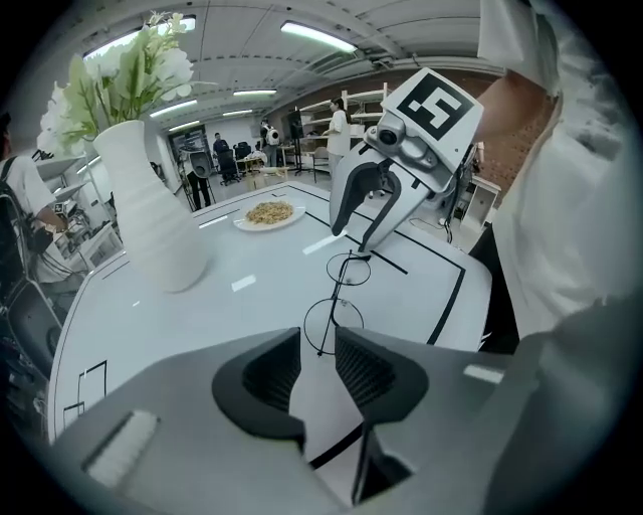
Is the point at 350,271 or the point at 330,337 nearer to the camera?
the point at 330,337

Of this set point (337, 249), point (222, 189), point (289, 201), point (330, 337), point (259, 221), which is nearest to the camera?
point (330, 337)

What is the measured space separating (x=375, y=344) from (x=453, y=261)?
8.43 inches

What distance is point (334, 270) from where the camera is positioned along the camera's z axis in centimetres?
18.8

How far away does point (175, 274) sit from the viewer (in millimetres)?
142

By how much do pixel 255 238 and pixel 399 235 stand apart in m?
0.25

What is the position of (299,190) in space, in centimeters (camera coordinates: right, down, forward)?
(-4.7, -19.0, 43.6)

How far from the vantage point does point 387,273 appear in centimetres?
17.9

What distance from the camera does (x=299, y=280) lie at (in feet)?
0.59

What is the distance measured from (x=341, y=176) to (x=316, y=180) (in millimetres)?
3720

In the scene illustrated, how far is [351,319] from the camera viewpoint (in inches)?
5.40

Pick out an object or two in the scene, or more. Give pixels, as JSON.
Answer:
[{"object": "glasses", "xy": [337, 301]}]

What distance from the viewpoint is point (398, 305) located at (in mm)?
144

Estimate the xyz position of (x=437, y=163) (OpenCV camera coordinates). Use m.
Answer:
(0.120, -0.088, 0.111)

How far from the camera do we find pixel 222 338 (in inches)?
4.87

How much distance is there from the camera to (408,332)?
121 millimetres

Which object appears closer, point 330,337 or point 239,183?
point 330,337

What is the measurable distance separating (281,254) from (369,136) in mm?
187
